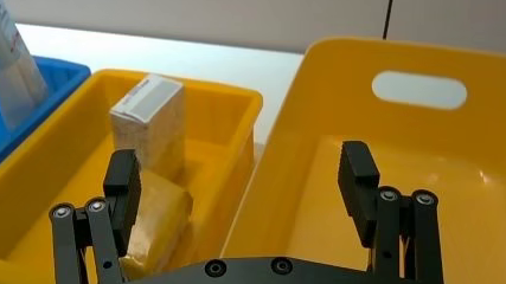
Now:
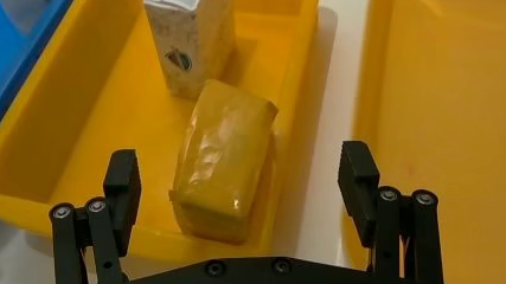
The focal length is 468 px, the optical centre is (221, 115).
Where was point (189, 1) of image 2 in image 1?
[144, 116]
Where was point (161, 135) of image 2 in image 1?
hidden
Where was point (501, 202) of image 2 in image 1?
out of view
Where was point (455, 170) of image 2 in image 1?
out of view
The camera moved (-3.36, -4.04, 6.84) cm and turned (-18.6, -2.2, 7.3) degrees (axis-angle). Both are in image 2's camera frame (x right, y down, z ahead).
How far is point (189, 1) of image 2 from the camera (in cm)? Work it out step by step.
Match in image 1: (144, 116)
Lens distortion: small
With the camera's turn undone = (144, 116) rotated by (18.6, 2.2, -7.3) degrees = (150, -31)
Disparity in x = 150 − 189 = -39 px
Pixels from centre = 150 − 221 = -71 px
Depth = (focal length × move right − pixels from centre × move ahead) ÷ disparity = (468 × (-3.36) − (-71) × 6.84) ÷ (-39) = (-1572.48 − (-485.64)) ÷ (-39) = -1086.84 ÷ (-39) = 27.9 cm
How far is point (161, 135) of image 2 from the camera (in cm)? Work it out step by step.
Match in image 1: hidden, so can't triangulate
Depth ≈ 35.6 cm
